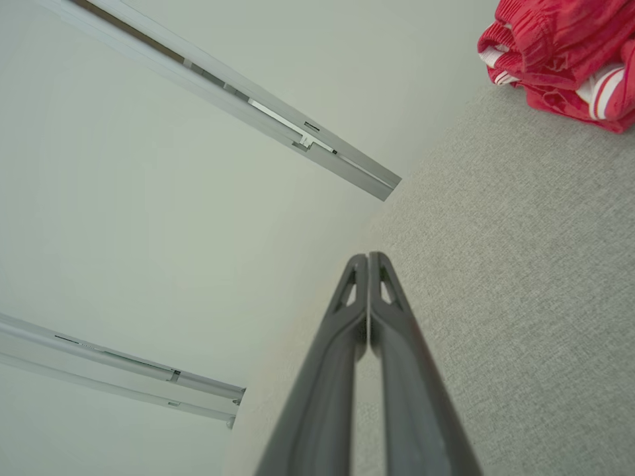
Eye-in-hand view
depth of the surface at [217, 88]
Measure in centimetres. Leave out the unit. -> 68.5
depth from camera for the surface at [6, 403]
Measure in centimetres. Leave out the unit. -> 112.9
Can you tell how far the surface at [626, 326] is from the camera (centimetres)? Leave out the unit. -> 13.2
What distance is the surface at [279, 108] from the camera at (centimetres)? Leave out the unit. -> 69.5
How far does the surface at [626, 326] sit from the surface at [217, 88] (centimetres)? Leave out the unit. -> 73.7
Is the surface at [229, 372] or the surface at [160, 316] the nearer one? -> surface at [160, 316]
